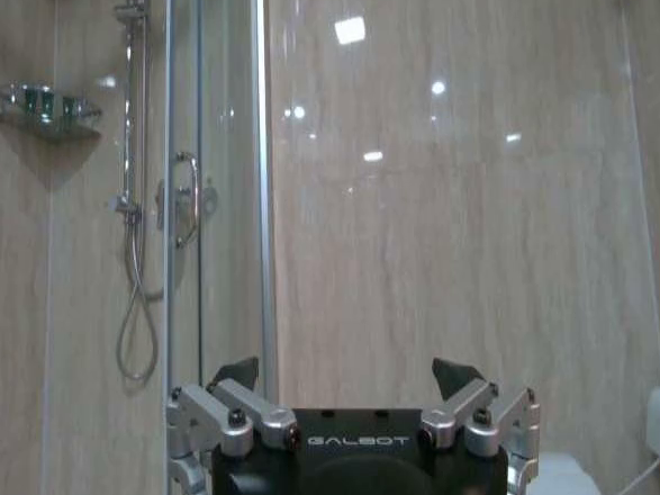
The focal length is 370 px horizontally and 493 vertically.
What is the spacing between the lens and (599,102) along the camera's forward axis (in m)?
1.032

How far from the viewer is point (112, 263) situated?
130.4cm

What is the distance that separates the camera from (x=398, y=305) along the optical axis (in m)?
1.126

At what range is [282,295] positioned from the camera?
3.944ft

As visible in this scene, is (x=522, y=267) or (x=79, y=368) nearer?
(x=522, y=267)

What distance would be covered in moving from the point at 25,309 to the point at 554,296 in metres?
1.682

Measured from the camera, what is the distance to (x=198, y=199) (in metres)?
0.842

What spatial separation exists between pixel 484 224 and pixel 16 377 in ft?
5.045

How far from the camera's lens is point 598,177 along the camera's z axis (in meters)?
1.019

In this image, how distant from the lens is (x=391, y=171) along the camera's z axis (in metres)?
1.144

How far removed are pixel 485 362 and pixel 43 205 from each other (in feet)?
5.099

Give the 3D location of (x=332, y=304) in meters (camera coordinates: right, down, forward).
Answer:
(0.007, 0.135, 1.169)

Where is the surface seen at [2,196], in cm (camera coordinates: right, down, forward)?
(-107.0, -12.5, 118.0)

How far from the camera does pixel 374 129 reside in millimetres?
1159

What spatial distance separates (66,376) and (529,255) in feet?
5.116

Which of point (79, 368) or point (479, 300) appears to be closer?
point (479, 300)

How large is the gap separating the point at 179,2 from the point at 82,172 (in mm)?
809

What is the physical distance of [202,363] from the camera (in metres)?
0.810

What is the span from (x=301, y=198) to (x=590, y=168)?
2.775 feet

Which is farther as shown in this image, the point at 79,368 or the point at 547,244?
the point at 79,368

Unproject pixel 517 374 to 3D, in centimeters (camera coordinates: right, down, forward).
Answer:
(52.6, 26.5, 102.2)
